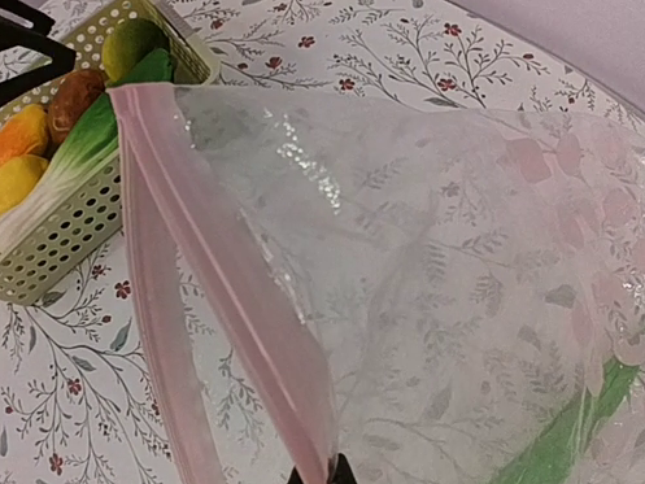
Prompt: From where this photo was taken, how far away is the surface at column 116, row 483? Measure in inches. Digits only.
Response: 11.4

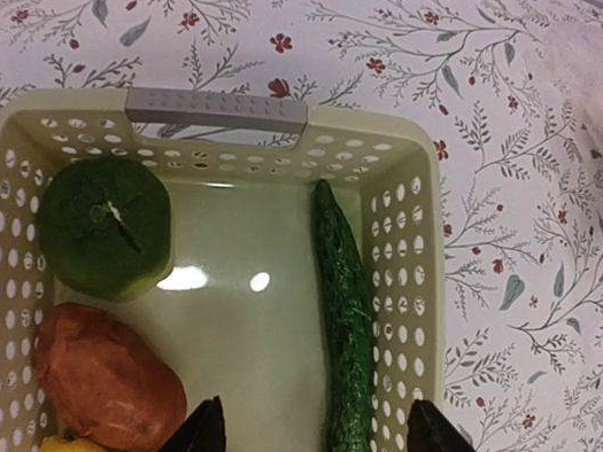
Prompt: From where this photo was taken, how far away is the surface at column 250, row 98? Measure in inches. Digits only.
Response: 6.4

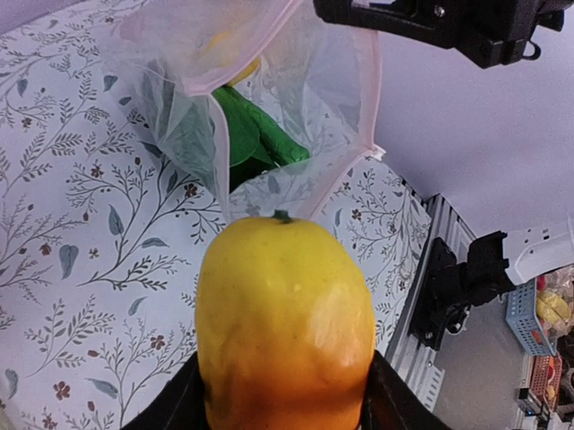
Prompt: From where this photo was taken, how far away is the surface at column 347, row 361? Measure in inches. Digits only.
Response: 2.7

